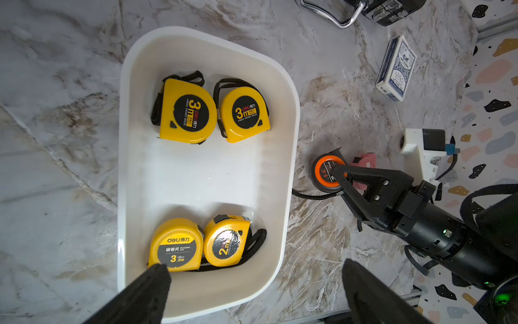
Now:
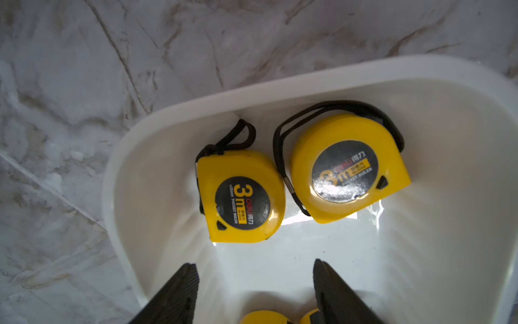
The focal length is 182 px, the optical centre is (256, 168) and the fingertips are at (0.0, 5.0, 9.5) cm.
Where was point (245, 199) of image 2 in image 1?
[194, 110]
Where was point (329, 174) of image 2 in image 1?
[240, 110]
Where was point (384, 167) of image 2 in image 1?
[261, 115]
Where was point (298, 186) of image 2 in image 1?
[224, 113]
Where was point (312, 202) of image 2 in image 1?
[230, 124]
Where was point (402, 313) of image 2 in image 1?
[266, 218]
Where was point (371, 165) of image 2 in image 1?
[257, 112]
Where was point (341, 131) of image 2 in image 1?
[247, 92]
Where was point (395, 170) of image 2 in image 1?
[265, 119]
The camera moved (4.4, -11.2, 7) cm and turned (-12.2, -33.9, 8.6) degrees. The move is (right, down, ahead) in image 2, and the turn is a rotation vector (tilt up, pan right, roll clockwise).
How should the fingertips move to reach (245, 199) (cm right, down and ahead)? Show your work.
In image 1: (194, 110)
Lens distortion: small
Corrected for the turn = (194, 110) rotated by (12.2, 33.9, -8.6) degrees = (293, 68)
Shift in y = 68 - 199 = -131 px
Pixels from centre = 68 - 168 = -100 px
Depth = (focal length * move down - pixels from centre * move ahead) / shift = (182 * (-11.2) - (-100) * 7) / (-131) = (-2038.4 - (-700)) / (-131) = -1338.4 / (-131) = 10.2 cm
Right of the camera = (x - centre x) * depth / focal length = (245 - 256) * 10.2 / 182 = -0.6 cm
Down from the camera = (y - centre y) * depth / focal length = (199 - 168) * 10.2 / 182 = 1.7 cm
From the fingertips = (right, down, depth) - fingertips = (-0.6, 1.7, 10.2) - (0.0, 5.0, 9.5) = (-0.6, -3.3, 0.7) cm
Would closing now pinch that exact spot? no
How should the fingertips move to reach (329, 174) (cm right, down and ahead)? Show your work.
In image 1: (240, 110)
Lens distortion: small
Corrected for the turn = (240, 110) rotated by (12.2, 33.9, -8.6) degrees = (346, 46)
Shift in y = 46 - 174 = -128 px
Pixels from centre = 46 - 168 = -122 px
Depth = (focal length * move down - pixels from centre * move ahead) / shift = (182 * (-11.2) - (-122) * 7) / (-128) = (-2038.4 - (-854)) / (-128) = -1184.4 / (-128) = 9.3 cm
Right of the camera = (x - centre x) * depth / focal length = (329 - 256) * 9.3 / 182 = 3.7 cm
Down from the camera = (y - centre y) * depth / focal length = (174 - 168) * 9.3 / 182 = 0.3 cm
From the fingertips = (right, down, depth) - fingertips = (3.7, 0.3, 9.3) - (0.0, 5.0, 9.5) = (3.7, -4.7, -0.2) cm
Would closing now pinch that exact spot? no
